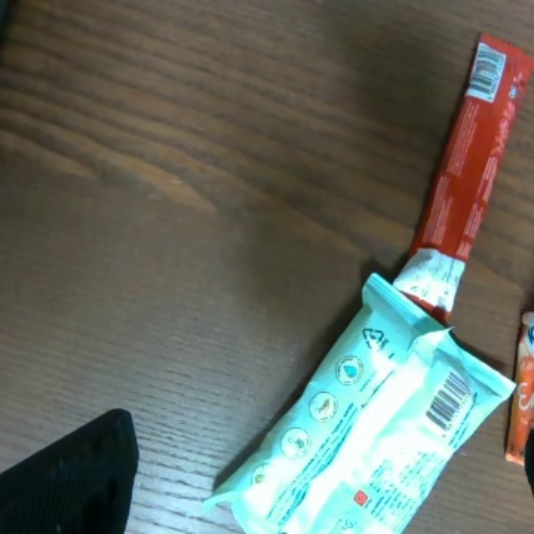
If the photo were mistakenly rotated 180 degrees and then flipped left-to-right, which side of centre would the red stick sachet at pixel <462, 163> be on, left or right?
(A) right
(B) left
A
Is the x-value of the teal wipes packet at pixel <368, 408> larger than that of the red stick sachet at pixel <462, 163> in the image?
(A) yes
(B) no
B
With the gripper at the image centre, which of its sides is more likely to bump the teal wipes packet at pixel <368, 408>, left or right?
(A) right
(B) left
A
Ranking the objects by how close they appear to the image's bottom edge, closest first, does the red stick sachet at pixel <462, 163> rank above the teal wipes packet at pixel <368, 408>?
(A) yes
(B) no
B
